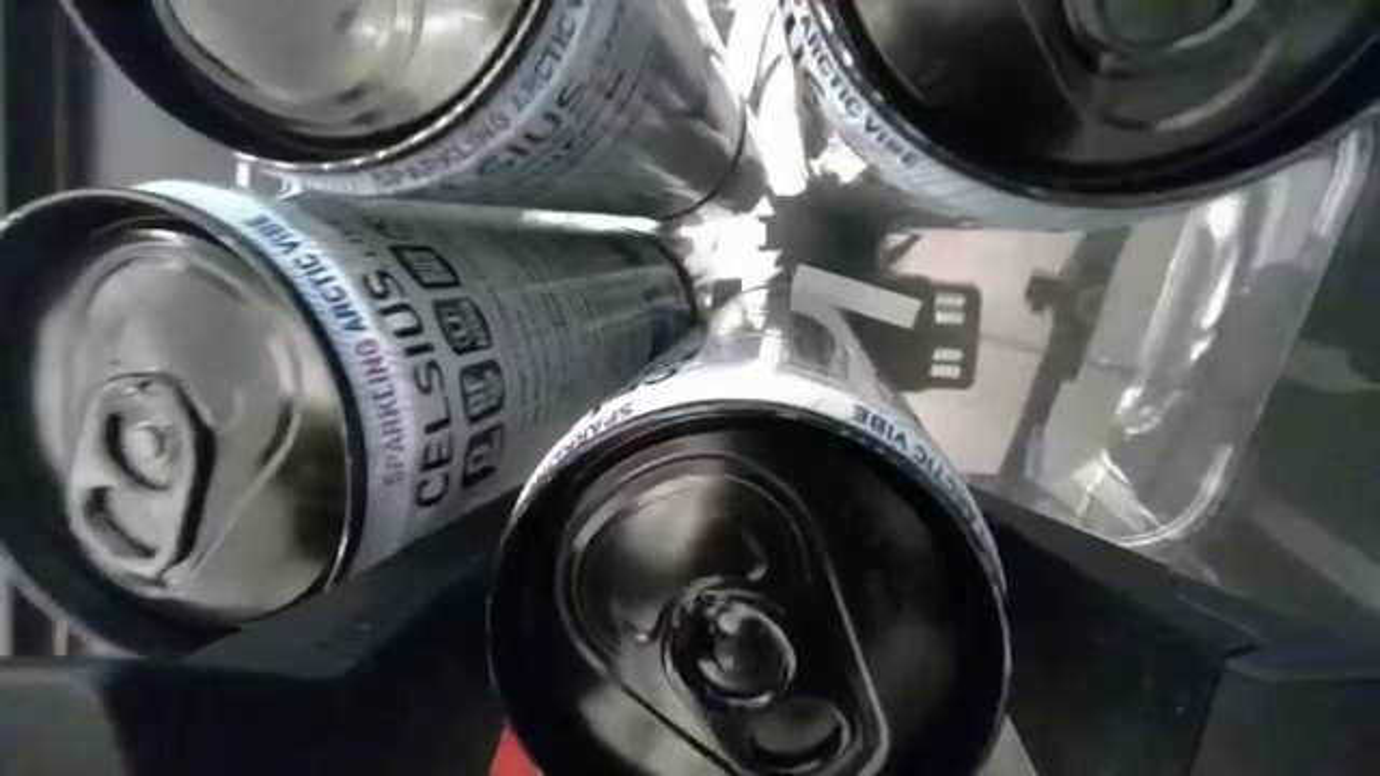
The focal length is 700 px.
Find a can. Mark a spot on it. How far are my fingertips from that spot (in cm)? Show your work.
Where the fingertips would meet: at (760, 518), depth ≈ 11.0 cm
Can: at (736, 546), depth ≈ 7.0 cm
Ahead = object depth - fingertip depth = 7.0 - 11.0 = -4.0 cm
Right of the fingertips ≈ -0.6 cm
Down from the fingertips ≈ -0.4 cm
Total distance = sqrt(ahead^2 + right^2 + down^2) = sqrt((-4.0)^2 + (-0.6)^2 + (-0.4)^2) = 4.1 cm
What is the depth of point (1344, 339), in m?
0.193
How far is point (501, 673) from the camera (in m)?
0.075
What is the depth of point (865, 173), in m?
0.202
